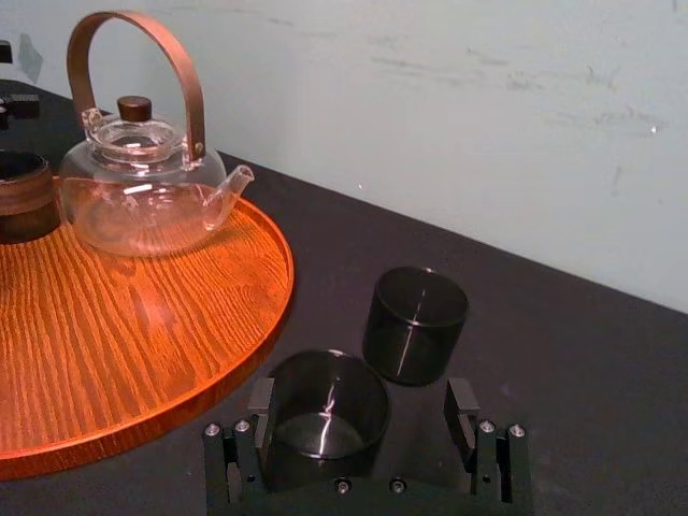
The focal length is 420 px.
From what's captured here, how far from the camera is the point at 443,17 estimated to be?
404 mm

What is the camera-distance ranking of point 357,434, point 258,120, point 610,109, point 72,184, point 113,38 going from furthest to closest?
point 113,38
point 258,120
point 610,109
point 72,184
point 357,434

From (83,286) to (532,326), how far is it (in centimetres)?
37.8

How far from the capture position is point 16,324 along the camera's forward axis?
29.6 cm

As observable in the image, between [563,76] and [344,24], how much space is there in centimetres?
22.8

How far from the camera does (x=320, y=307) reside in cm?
35.7

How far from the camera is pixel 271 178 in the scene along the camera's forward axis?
1.817 ft

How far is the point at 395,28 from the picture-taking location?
42.9 cm

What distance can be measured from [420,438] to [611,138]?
324 millimetres

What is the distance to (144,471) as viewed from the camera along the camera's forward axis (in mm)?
228

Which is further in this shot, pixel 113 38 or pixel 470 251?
pixel 113 38

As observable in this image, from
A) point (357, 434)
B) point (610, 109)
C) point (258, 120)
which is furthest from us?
point (258, 120)

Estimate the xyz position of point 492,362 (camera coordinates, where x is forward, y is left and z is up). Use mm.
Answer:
(328, -114, -76)

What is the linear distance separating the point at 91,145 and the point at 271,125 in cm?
24.2

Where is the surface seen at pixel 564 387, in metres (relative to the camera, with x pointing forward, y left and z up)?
(0.316, -0.164, -0.092)

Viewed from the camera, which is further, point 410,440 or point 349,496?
point 410,440

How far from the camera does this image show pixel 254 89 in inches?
21.28

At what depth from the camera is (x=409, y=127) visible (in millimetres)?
470

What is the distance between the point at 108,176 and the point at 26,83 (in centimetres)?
63.8

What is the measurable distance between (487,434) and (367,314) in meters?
0.211

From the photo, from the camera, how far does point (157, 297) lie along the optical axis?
0.337m

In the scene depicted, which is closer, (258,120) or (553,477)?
(553,477)

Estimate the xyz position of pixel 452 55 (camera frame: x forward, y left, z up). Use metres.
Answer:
(0.417, -0.105, 0.207)
